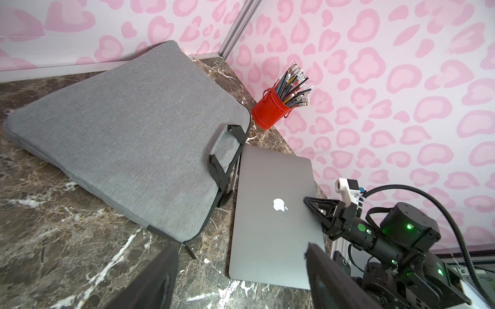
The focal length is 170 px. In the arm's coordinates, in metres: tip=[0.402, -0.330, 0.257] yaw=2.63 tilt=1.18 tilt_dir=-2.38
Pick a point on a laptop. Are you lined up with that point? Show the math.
Laptop: at (275, 224)
Spot straight below the gripper: (151, 271)
Error right in the picture ≈ 0.240 m
Error up in the picture ≈ 0.091 m
Picture right, in the arm's axes = (cos(yaw), sin(yaw)) = (cos(2.63), sin(2.63)) = (-0.872, 0.490)
Picture up, in the arm's axes = (-sin(yaw), cos(yaw)) = (-0.490, -0.872)
Move = error right * picture right + error up * picture up = 0.240 * (-0.872, 0.490) + 0.091 * (-0.490, -0.872) = (-0.254, 0.038) m
Target = tip + move = (0.402, -0.330) + (-0.254, 0.038) = (0.148, -0.292) m
Distance to move = sqrt((-0.254)^2 + 0.038^2) = 0.257 m
Lined up (within 0.02 m)? 0.257 >= 0.02, so no
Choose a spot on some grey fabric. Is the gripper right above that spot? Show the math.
Grey fabric: at (128, 129)
Spot straight below the gripper: (151, 271)
Error right in the picture ≈ -0.096 m
Error up in the picture ≈ 0.197 m
Picture right, in the arm's axes = (cos(yaw), sin(yaw)) = (cos(2.63), sin(2.63)) = (-0.872, 0.490)
Picture up, in the arm's axes = (-sin(yaw), cos(yaw)) = (-0.490, -0.872)
Move = error right * picture right + error up * picture up = -0.096 * (-0.872, 0.490) + 0.197 * (-0.490, -0.872) = (-0.013, -0.219) m
Target = tip + move = (0.402, -0.330) + (-0.013, -0.219) = (0.389, -0.549) m
Distance to move = sqrt((-0.013)^2 + (-0.219)^2) = 0.219 m
Lined up (within 0.02 m)? 0.219 >= 0.02, so no
